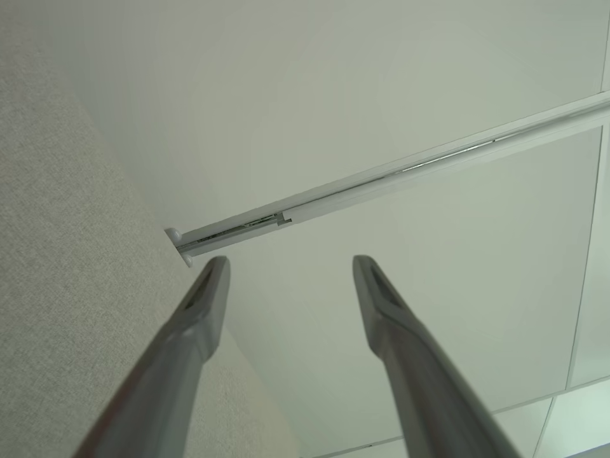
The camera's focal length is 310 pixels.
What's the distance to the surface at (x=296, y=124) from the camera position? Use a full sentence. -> Relative to the camera, the surface at (x=296, y=124) sits at a depth of 65.9 cm.
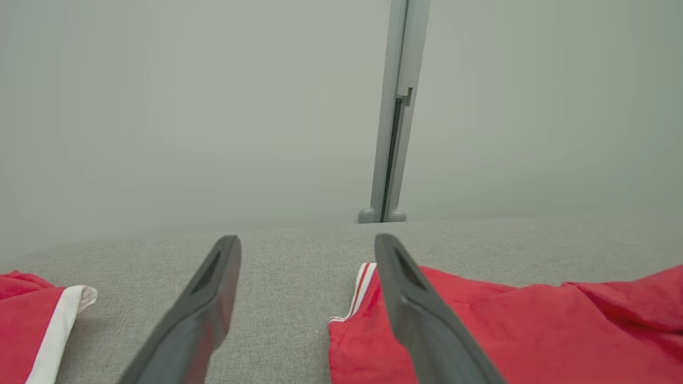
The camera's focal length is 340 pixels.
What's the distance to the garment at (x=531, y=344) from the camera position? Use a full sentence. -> Relative to the camera, the garment at (x=531, y=344) sits at a depth of 22.0 cm.
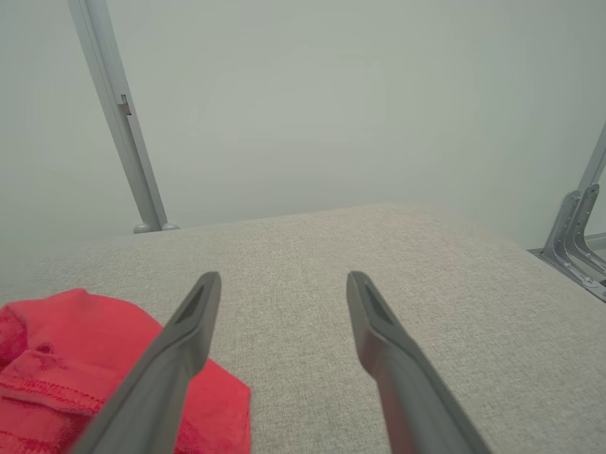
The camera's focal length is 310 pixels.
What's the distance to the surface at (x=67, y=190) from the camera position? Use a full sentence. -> Relative to the camera, the surface at (x=67, y=190) sits at a depth of 61.5 cm.
